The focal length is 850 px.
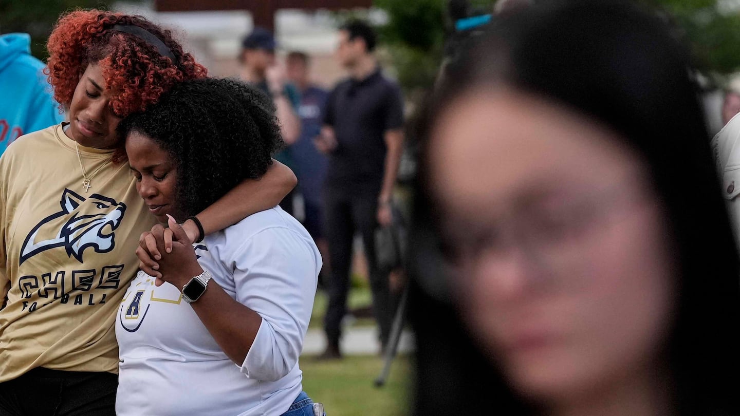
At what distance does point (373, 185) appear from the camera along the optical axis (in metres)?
6.09

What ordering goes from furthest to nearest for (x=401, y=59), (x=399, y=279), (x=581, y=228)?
1. (x=401, y=59)
2. (x=399, y=279)
3. (x=581, y=228)

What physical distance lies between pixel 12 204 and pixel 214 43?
27019mm

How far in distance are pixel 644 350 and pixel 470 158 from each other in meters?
0.19

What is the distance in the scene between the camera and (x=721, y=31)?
66.4 ft

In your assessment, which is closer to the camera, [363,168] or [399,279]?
[399,279]

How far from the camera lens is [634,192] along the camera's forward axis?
0.63 metres

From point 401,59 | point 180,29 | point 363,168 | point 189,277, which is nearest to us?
point 189,277

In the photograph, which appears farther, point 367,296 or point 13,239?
point 367,296

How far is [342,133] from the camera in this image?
618 centimetres

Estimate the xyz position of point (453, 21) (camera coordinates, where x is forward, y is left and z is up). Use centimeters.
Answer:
(372, -36, 82)

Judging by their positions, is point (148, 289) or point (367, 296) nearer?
point (148, 289)

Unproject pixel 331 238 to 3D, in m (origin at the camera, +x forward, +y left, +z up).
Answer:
(6.30, 0.29, -0.22)

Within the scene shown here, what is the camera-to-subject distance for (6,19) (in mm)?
14484

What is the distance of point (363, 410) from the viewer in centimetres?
484

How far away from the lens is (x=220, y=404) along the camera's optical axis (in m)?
2.13

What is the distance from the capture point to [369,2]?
24.3 ft

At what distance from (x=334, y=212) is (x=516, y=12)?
18.2ft

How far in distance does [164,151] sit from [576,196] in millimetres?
1753

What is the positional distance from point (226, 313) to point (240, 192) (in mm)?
372

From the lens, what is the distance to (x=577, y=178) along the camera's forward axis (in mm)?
628

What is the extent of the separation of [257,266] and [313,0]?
5592mm

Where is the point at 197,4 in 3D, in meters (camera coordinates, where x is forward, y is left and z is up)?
(7.31, 1.48, 1.75)
